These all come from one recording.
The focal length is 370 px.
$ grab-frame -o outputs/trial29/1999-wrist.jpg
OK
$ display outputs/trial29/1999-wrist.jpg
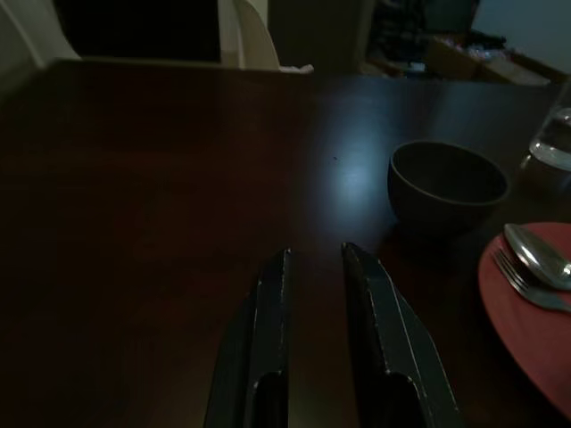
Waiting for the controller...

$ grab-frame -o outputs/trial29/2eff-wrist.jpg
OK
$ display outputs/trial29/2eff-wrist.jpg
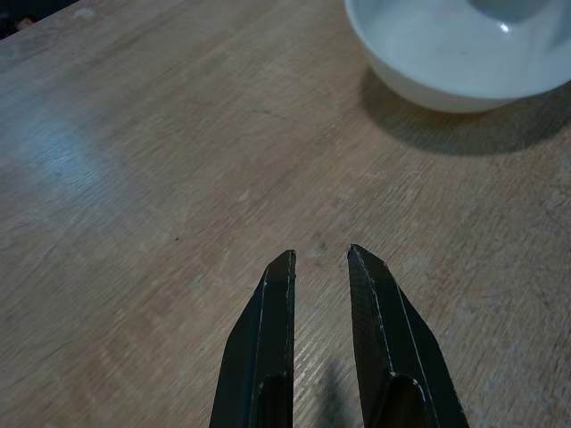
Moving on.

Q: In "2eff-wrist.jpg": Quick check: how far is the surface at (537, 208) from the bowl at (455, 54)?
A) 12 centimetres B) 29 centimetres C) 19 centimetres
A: A) 12 centimetres
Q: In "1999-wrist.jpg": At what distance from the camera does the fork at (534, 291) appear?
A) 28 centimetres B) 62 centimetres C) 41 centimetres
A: A) 28 centimetres
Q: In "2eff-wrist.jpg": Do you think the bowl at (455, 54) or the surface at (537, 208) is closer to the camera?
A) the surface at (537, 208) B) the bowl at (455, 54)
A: A) the surface at (537, 208)
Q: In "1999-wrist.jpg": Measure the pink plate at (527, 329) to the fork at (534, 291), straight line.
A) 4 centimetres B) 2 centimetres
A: A) 4 centimetres
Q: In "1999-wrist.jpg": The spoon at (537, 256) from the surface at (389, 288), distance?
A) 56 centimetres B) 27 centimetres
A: B) 27 centimetres
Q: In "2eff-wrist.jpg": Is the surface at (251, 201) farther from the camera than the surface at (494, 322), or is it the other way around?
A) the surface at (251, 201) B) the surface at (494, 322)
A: A) the surface at (251, 201)
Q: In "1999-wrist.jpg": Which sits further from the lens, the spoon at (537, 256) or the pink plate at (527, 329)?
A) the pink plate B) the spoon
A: B) the spoon
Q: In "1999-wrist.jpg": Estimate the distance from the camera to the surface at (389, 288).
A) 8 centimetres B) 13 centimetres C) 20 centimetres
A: A) 8 centimetres
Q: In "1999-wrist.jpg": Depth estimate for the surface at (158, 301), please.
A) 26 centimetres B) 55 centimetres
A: A) 26 centimetres
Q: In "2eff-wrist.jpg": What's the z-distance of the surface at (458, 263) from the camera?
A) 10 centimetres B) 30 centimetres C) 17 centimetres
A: C) 17 centimetres
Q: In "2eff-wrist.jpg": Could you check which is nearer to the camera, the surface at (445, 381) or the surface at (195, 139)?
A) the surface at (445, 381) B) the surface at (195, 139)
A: A) the surface at (445, 381)
